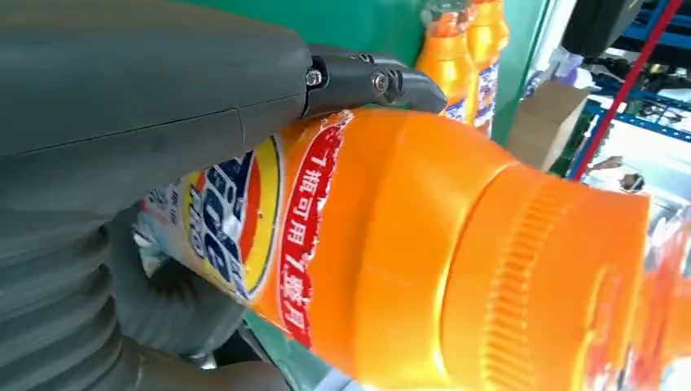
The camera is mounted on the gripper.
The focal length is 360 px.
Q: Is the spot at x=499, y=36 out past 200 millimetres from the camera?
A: yes
